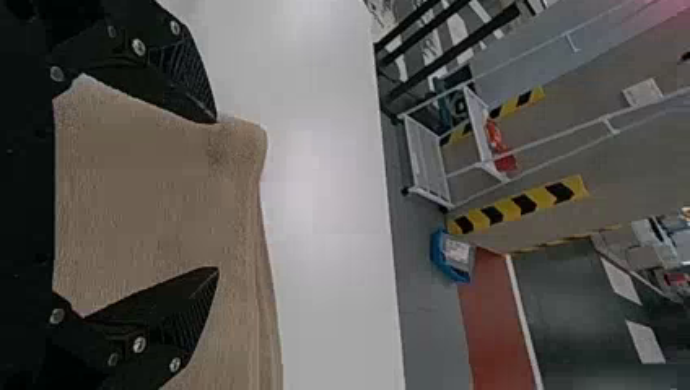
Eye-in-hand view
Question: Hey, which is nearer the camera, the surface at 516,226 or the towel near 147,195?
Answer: The towel near 147,195

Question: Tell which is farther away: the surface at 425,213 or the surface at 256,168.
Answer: The surface at 425,213

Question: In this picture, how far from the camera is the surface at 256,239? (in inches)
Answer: Approx. 12.0 inches

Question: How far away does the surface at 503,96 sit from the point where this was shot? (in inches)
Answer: Approx. 89.8 inches

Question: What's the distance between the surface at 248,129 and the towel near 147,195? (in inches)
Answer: Approx. 4.0 inches

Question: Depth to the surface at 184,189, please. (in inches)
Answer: Approx. 11.5 inches

